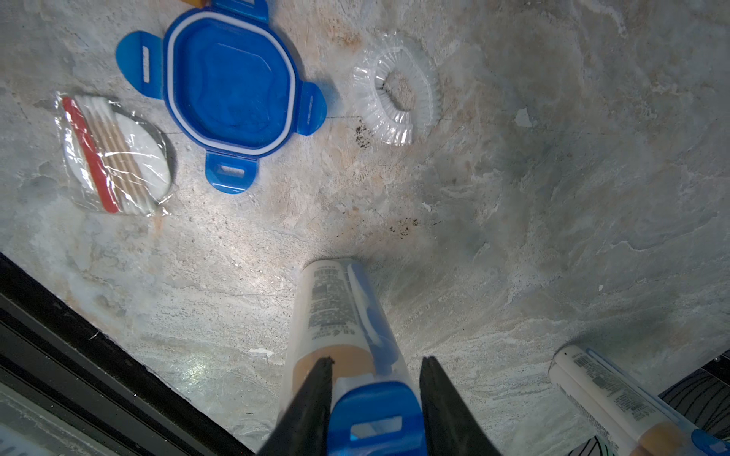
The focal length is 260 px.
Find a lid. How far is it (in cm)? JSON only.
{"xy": [221, 68], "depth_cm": 16.8}
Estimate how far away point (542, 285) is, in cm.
31.0
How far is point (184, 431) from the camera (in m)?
0.259
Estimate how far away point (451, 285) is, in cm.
27.9
